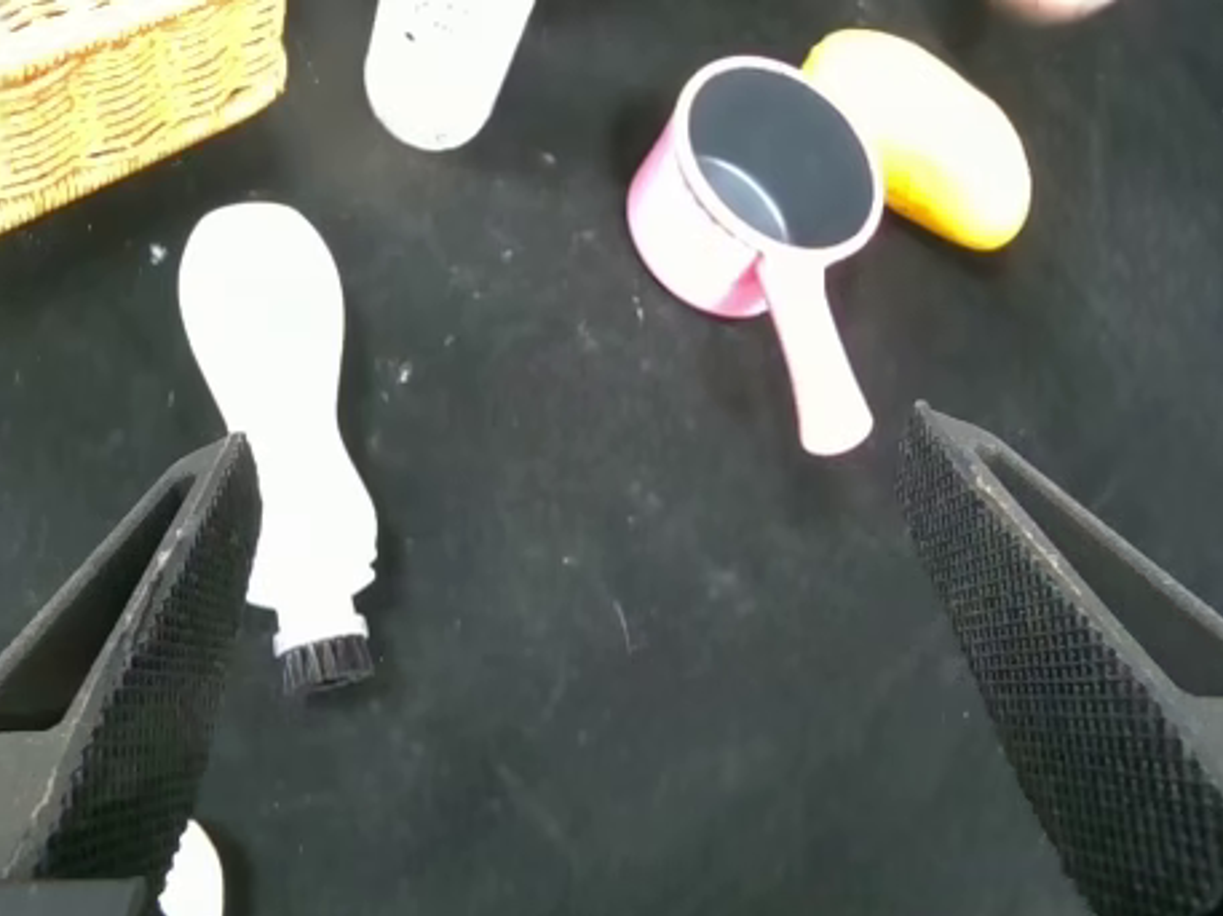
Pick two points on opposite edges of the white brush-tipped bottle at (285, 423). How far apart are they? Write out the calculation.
True size ~ 14.6 cm
Opposite edges: (242, 205), (338, 683)
Size in the image = sqrt((338 - 242)**2 + (683 - 205)**2) = 488 px
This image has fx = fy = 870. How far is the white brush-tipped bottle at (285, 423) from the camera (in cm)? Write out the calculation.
Distance = focal length * true size / size in the image = 870 * 14.6 / 488 = 26.0 cm
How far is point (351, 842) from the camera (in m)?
0.25
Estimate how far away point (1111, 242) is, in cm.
44.5
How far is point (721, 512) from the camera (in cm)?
32.1
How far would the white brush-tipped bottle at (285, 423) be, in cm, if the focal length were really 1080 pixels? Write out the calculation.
Distance = focal length * true size / size in the image = 1080 * 14.6 / 488 = 32.3 cm
